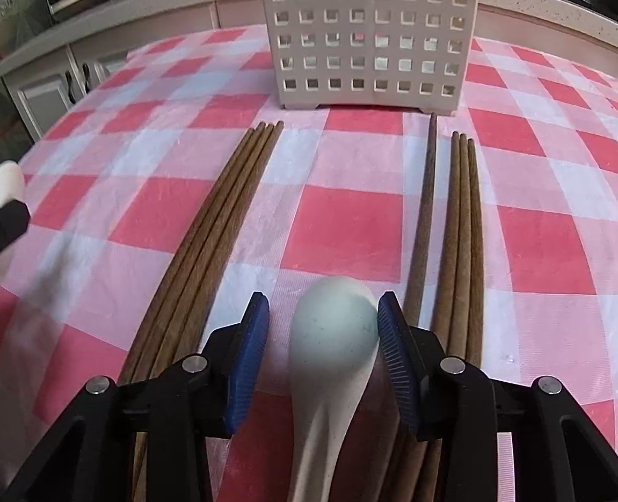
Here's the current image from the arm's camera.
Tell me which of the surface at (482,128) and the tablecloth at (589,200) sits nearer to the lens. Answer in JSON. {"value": "tablecloth at (589,200)"}
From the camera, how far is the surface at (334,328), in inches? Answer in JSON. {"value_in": 4.8}
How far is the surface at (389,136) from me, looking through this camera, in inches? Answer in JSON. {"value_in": 8.4}
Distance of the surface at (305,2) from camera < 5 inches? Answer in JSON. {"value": false}
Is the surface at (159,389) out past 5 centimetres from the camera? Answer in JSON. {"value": true}
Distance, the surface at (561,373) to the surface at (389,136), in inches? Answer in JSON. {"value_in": 7.1}
